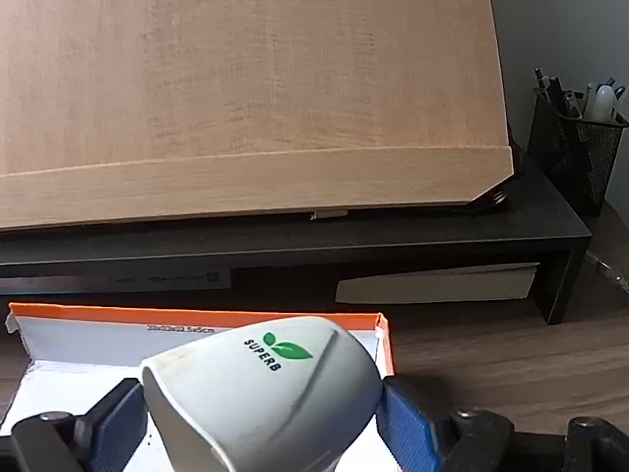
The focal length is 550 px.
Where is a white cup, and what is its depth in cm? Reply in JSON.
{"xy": [256, 414], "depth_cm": 10.9}
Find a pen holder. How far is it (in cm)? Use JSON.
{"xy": [573, 153], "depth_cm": 41.6}
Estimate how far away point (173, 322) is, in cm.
30.9
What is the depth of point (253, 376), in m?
0.12
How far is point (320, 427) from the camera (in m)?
0.11
